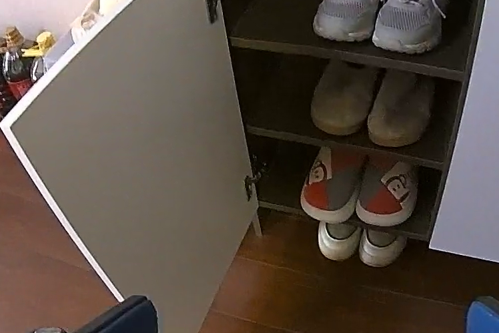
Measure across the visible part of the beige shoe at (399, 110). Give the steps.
Real span ≈ 10.6 cm
Opposite edges: (373, 104), (430, 117)
Apparent span = sqrt((430 - 373)^2 + (117 - 104)^2) = 58 px
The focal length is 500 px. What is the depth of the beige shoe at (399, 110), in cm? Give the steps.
Distance = focal length * real span / apparent span = 500 * 10.6 / 58 = 91.4 cm
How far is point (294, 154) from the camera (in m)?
1.124
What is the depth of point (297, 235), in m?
1.183
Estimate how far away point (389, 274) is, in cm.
111.2
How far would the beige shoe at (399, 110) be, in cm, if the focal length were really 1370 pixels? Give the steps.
Distance = focal length * real span / apparent span = 1370 * 10.6 / 58 = 250.4 cm
